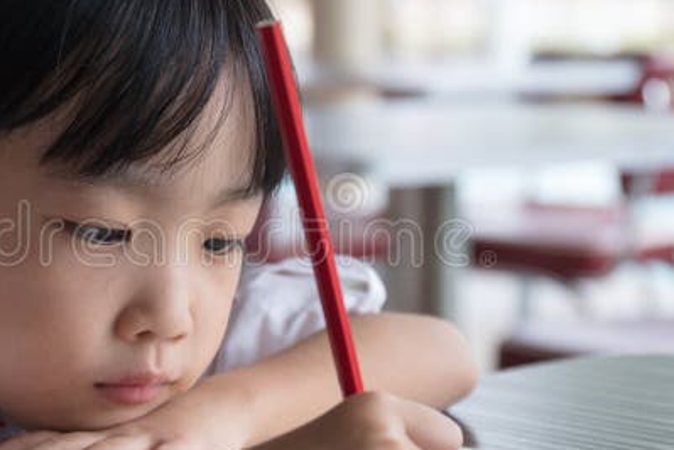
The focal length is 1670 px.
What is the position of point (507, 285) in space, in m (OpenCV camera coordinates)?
(0.60, 0.21, 5.95)

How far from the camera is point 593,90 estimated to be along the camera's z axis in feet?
16.1

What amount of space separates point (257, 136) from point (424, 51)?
9751 millimetres

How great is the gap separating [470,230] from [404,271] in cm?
35

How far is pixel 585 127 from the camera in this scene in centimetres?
286

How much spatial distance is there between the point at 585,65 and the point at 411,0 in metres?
4.69

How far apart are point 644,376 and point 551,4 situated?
931cm

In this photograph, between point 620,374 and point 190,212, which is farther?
point 620,374

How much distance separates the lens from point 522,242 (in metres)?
3.41

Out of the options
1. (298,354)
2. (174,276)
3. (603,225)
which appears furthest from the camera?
(603,225)

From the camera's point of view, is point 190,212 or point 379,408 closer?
point 379,408

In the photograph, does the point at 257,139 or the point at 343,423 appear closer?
the point at 343,423

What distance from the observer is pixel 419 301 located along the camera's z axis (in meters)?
2.91

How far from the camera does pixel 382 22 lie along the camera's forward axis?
33.3 ft

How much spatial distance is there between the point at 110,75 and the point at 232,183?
0.26 feet

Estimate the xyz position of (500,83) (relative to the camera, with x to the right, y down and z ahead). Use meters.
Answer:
(0.51, -0.44, 5.25)

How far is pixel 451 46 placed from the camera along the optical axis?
414 inches

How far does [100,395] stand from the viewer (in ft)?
2.64

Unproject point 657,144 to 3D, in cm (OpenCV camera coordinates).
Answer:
(48, -12, 255)

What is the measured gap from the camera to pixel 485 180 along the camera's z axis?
8635 mm

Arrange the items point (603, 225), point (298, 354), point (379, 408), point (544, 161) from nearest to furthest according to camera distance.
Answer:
point (379, 408) → point (298, 354) → point (544, 161) → point (603, 225)

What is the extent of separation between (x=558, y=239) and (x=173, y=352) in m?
2.68

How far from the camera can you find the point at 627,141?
2596mm
